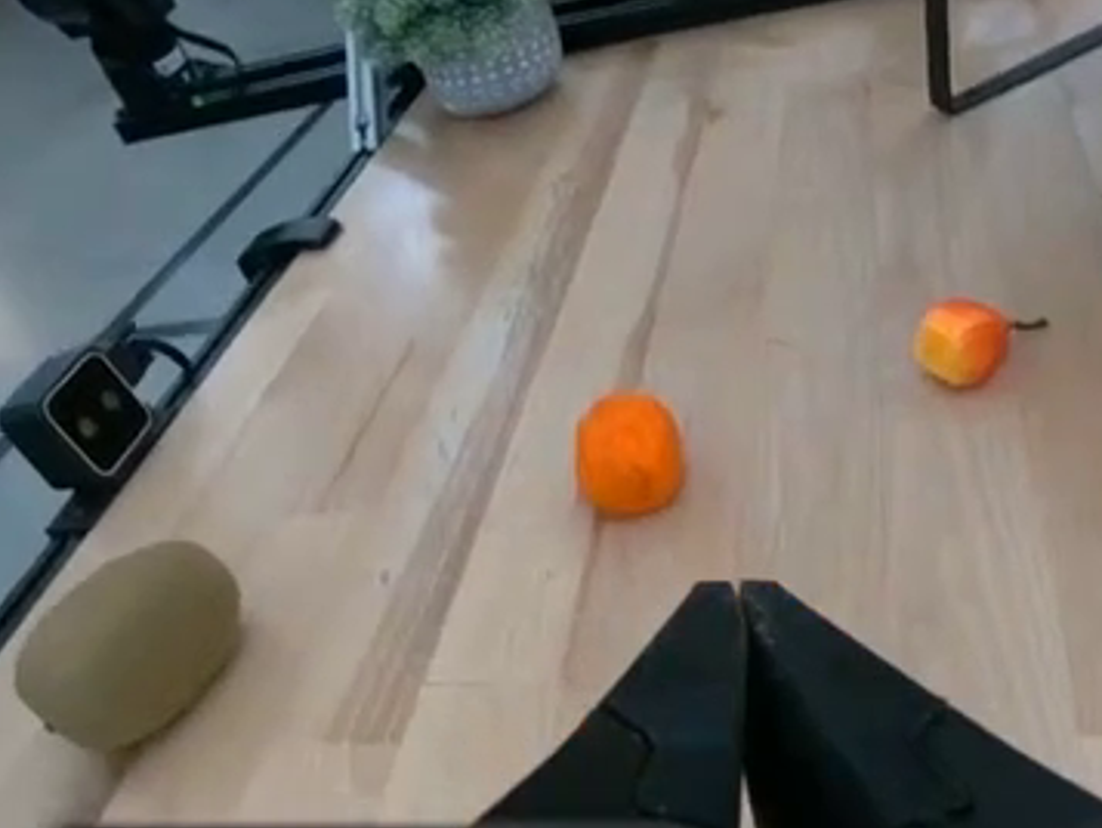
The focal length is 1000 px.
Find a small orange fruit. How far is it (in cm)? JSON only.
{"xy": [625, 434], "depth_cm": 33.2}
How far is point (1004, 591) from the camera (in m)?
0.282
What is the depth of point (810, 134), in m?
0.527
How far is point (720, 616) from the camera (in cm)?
9.4
